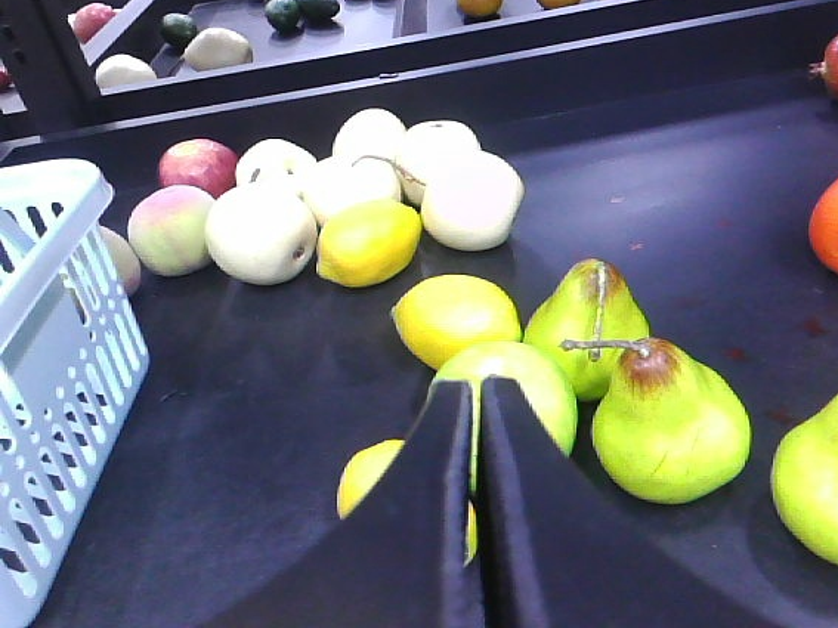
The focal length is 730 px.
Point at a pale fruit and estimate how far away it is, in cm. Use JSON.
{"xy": [454, 311], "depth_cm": 45.8}
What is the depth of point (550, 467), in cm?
8.8
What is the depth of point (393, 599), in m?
0.061
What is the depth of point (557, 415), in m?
0.369
